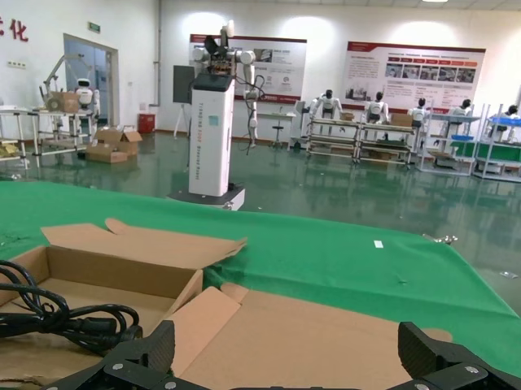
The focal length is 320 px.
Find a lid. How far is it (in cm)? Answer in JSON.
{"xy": [140, 244], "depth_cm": 59.8}
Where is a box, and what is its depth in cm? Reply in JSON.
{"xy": [399, 119], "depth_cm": 587.1}
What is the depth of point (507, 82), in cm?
568.3
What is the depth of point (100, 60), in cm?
595.9
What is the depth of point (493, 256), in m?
2.619
